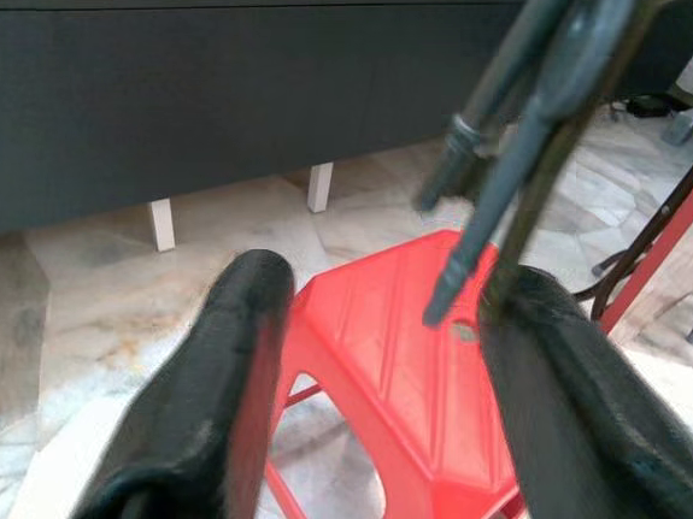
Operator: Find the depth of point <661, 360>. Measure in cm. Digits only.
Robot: 109.9
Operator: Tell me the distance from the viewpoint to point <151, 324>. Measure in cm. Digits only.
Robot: 92.2
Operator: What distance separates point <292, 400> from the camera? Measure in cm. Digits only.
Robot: 79.5
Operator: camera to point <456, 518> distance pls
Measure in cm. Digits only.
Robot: 36.5
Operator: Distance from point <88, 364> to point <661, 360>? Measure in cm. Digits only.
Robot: 119.6
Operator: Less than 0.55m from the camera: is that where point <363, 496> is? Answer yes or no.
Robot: No.
